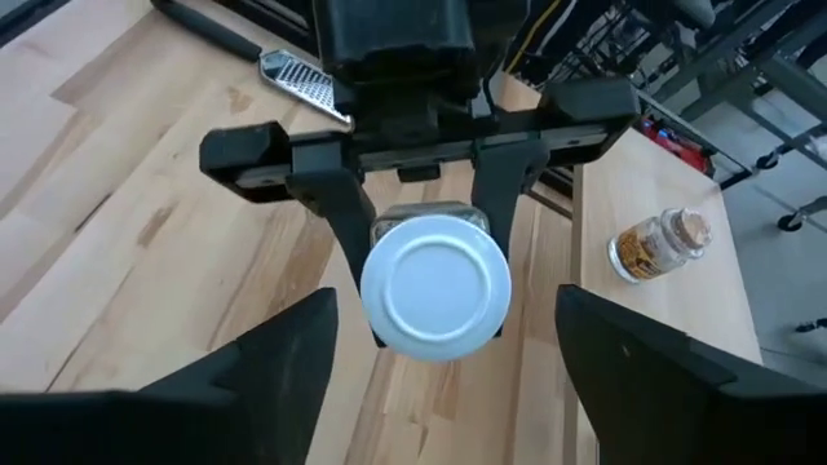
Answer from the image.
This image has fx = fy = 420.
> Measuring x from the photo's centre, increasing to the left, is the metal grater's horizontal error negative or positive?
Positive.
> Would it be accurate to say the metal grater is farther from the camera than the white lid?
Yes.
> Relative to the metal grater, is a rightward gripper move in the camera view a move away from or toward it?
Away from.
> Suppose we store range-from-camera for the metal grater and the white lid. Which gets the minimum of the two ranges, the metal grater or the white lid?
The white lid.
